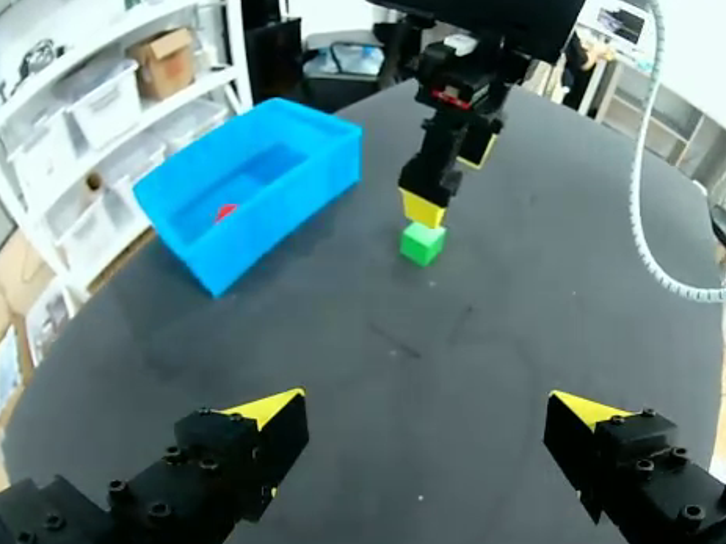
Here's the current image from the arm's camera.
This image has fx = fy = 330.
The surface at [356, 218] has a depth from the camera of 35.6 cm.
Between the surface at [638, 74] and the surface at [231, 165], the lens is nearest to the surface at [231, 165].
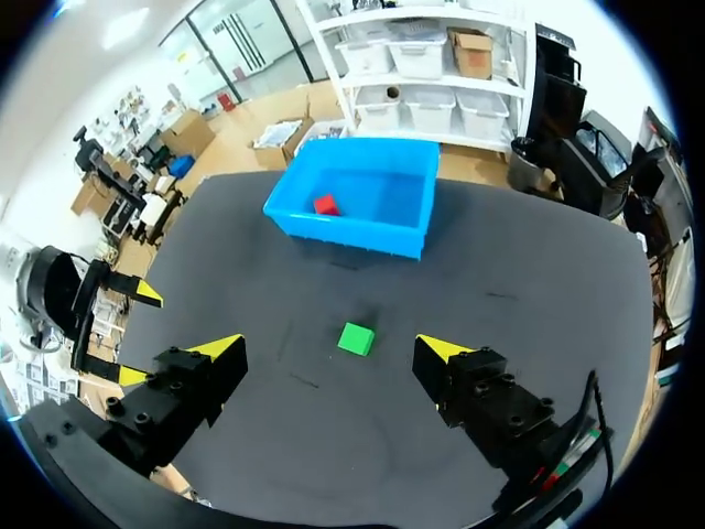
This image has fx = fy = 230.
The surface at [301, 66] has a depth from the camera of 240.9 cm.
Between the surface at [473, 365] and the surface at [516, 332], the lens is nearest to the surface at [473, 365].
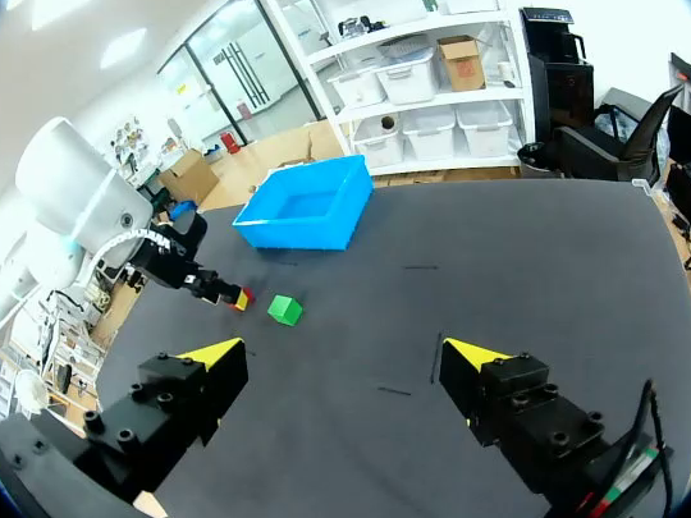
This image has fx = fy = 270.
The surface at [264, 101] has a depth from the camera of 330.6 cm.
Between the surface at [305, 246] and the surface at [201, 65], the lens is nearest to the surface at [305, 246].
